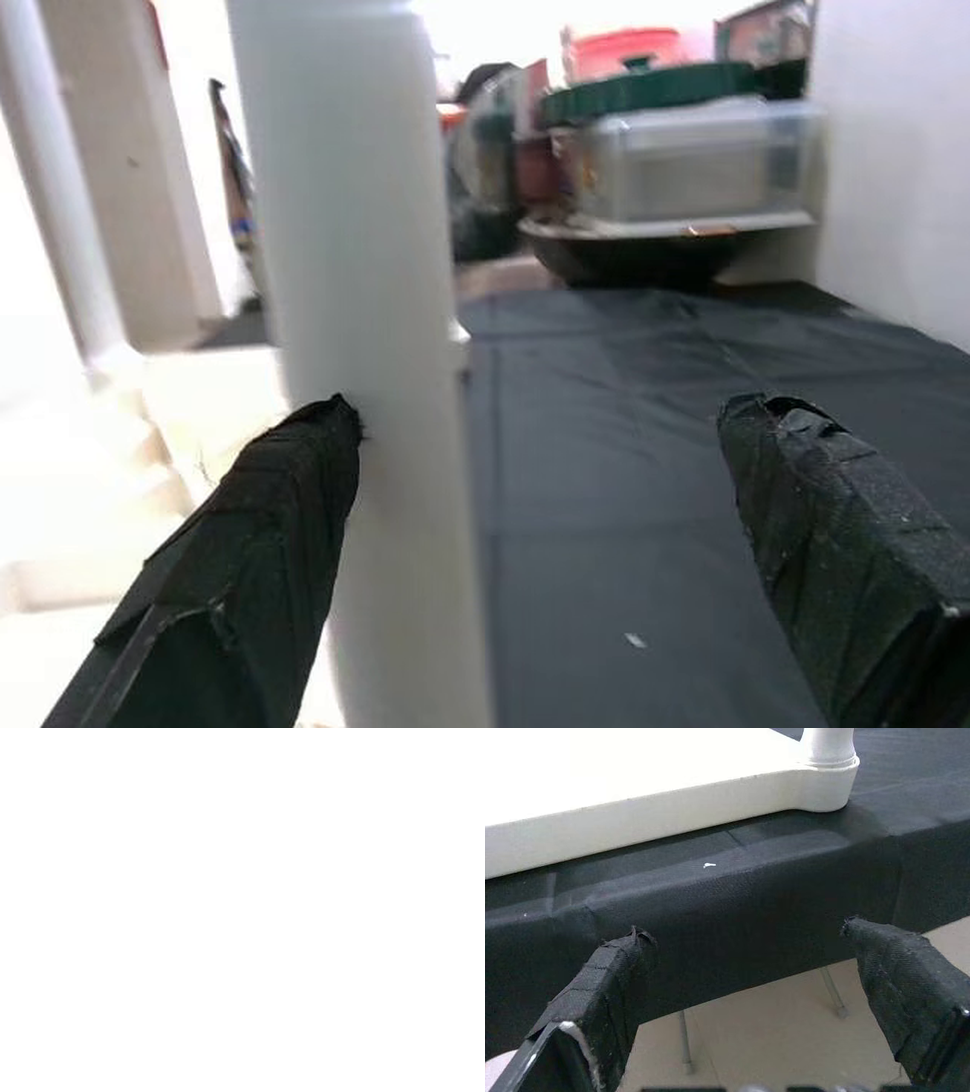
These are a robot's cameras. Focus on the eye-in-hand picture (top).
the spot at (654, 418) depth - 46.2 centimeters.
distance from camera to the spot at (704, 84) - 83.1 centimeters.
the spot at (361, 377) range from camera - 10.1 centimeters.
the spot at (828, 303) depth (from camera) - 76.7 centimeters.
distance the spot at (302, 608) to the spot at (654, 418) - 41.6 centimeters.
the spot at (400, 211) or the spot at (302, 608) farther away - The spot at (400, 211).
